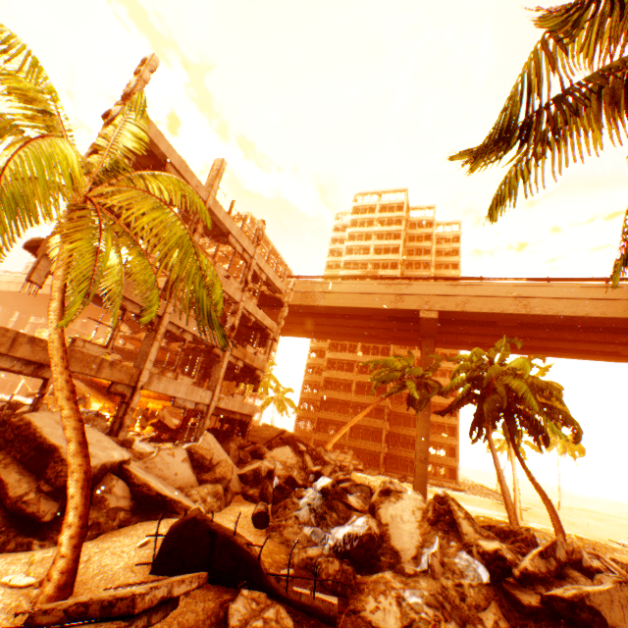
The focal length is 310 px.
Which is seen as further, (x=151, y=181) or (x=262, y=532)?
(x=262, y=532)

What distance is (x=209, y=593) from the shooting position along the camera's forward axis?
18.3 feet

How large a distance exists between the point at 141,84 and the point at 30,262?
9357cm

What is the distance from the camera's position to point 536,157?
6.10 meters

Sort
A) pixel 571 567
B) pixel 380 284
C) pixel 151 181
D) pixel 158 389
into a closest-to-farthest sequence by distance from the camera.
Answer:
pixel 151 181 → pixel 571 567 → pixel 158 389 → pixel 380 284

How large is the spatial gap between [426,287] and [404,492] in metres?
22.8

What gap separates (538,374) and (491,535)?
26.8m

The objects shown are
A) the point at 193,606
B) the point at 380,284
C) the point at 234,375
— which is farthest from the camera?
the point at 380,284

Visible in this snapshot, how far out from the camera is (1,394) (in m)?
60.6

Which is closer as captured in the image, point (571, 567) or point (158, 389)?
point (571, 567)

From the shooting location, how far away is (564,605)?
6.18 metres

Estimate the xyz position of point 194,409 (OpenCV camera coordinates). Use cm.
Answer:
(-603, 484, 1588)

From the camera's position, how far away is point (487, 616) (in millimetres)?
6570

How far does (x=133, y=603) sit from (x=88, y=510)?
2537 mm

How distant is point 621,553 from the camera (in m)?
24.1

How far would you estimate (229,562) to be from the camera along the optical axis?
5.97 meters

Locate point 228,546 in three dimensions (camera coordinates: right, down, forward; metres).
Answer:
(-1.64, 4.44, 6.00)

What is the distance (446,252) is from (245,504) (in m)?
62.3

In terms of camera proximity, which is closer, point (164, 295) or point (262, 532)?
point (262, 532)

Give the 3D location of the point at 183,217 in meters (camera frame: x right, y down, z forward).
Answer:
(-7.29, -5.38, 17.48)

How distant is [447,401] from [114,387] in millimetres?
50107

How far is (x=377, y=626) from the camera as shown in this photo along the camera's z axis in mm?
6242

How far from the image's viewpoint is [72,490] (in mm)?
5230
